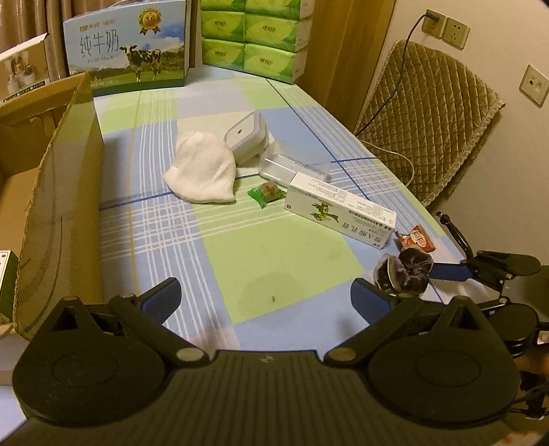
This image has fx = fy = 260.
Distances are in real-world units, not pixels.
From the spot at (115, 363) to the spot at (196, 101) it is 49.4 centimetres.
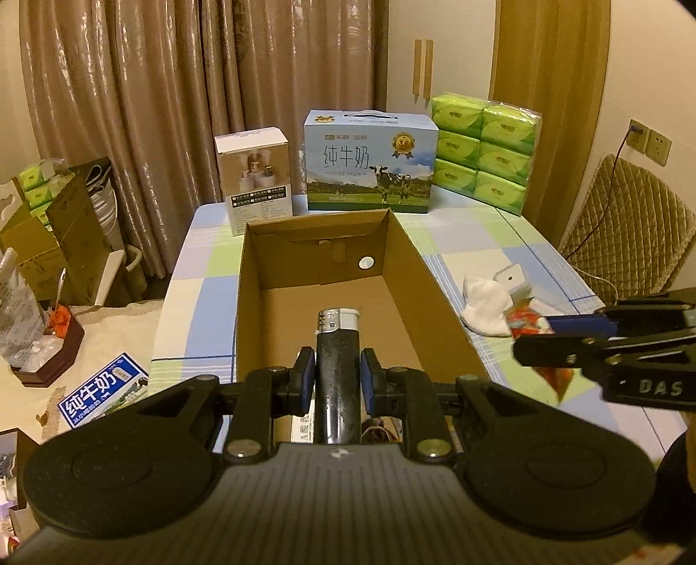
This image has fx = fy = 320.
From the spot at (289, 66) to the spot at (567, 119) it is 112.5 centimetres.
